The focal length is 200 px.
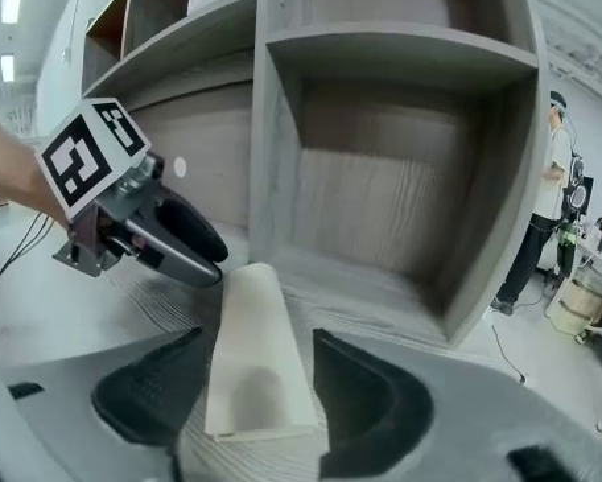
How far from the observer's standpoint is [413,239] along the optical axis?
0.29 m

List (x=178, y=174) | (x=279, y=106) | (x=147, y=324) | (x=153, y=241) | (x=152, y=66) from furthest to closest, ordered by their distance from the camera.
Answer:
(x=178, y=174) > (x=152, y=66) > (x=279, y=106) > (x=147, y=324) > (x=153, y=241)

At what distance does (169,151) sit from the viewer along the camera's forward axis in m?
0.40

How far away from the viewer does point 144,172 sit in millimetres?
143

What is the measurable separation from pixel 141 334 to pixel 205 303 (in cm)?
7.4

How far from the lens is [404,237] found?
298 mm

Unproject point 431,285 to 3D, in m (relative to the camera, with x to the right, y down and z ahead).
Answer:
(0.205, 0.069, 0.295)

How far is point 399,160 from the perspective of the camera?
0.868ft

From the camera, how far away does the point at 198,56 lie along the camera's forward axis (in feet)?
0.79

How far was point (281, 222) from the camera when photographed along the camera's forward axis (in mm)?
295

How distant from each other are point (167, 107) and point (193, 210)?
0.37 metres

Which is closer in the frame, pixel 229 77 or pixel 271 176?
pixel 271 176

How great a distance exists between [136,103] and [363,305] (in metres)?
0.71

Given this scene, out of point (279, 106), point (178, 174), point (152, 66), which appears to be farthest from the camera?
point (178, 174)

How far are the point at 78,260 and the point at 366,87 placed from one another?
417mm

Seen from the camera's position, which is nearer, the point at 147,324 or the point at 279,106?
the point at 147,324

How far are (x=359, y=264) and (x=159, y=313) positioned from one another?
295 millimetres

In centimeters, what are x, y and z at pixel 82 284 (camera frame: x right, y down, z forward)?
(-30.5, 6.8, 17.5)

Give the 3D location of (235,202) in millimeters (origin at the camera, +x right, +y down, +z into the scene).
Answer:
(-133, -80, 388)

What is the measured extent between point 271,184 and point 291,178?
0.07 meters

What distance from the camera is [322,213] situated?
1.096 ft

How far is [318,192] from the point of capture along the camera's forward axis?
323 millimetres

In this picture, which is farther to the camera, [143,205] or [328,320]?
[328,320]
